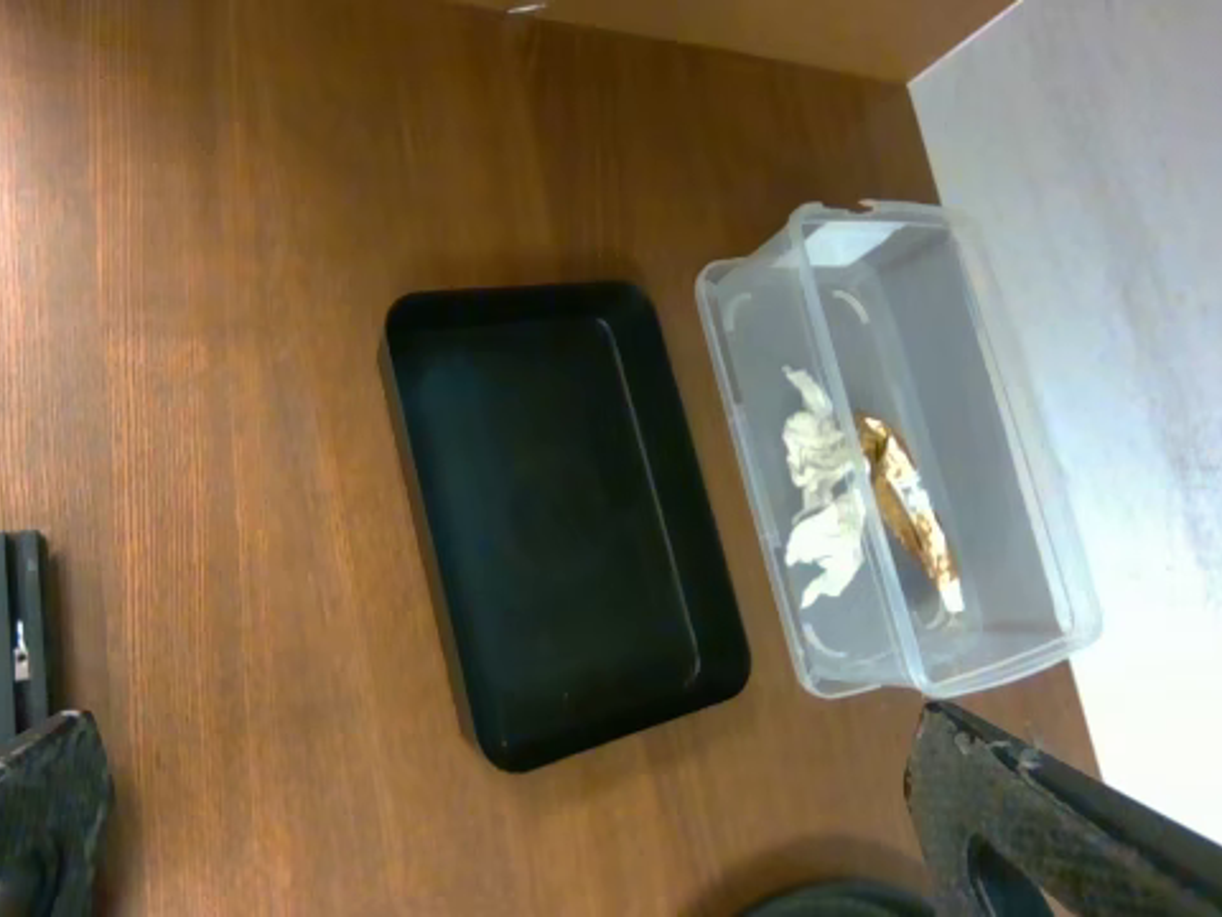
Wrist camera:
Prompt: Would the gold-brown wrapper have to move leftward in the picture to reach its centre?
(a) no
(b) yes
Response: (b) yes

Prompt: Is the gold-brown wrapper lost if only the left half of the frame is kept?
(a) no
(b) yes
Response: (b) yes

